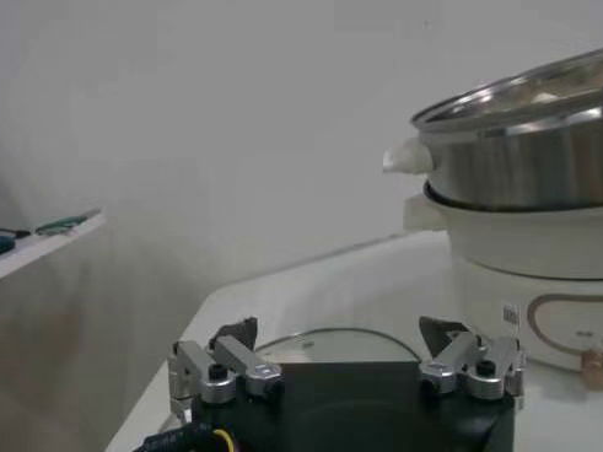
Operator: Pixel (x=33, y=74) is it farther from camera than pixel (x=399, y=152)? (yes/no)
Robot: yes
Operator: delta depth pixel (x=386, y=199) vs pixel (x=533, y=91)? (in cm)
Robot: 25.7 cm
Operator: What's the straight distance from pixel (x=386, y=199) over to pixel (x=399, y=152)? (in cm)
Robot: 33.1 cm
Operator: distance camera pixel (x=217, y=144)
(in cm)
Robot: 70.5 cm
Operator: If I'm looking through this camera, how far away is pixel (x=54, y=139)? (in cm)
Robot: 73.7 cm
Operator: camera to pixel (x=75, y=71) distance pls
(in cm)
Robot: 69.6 cm
